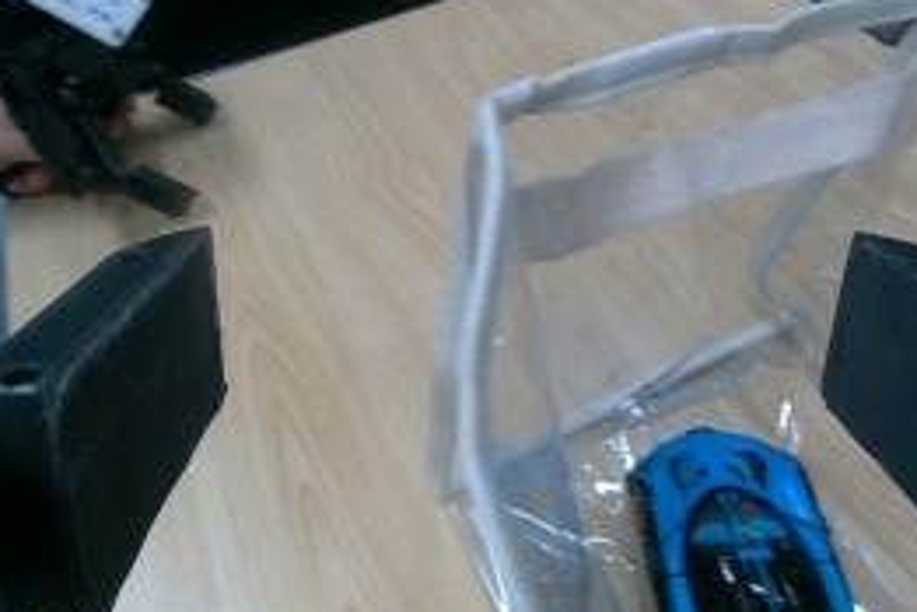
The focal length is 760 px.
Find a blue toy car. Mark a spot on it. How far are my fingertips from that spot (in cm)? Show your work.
Where the fingertips would meet: pixel (506, 281), depth ≈ 11.2 cm
Blue toy car: pixel (736, 543), depth ≈ 27.9 cm
Forward = object depth - fingertip depth = 27.9 - 11.2 = 16.7 cm
Right of the fingertips ≈ 9.8 cm
Down from the fingertips ≈ 10.7 cm
Total distance = √(forward² + right² + down²) = √(16.7² + 9.8² + 10.7²) = 22.1 cm
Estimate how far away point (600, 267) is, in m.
0.41
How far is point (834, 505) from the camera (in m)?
0.31
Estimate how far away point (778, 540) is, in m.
0.28
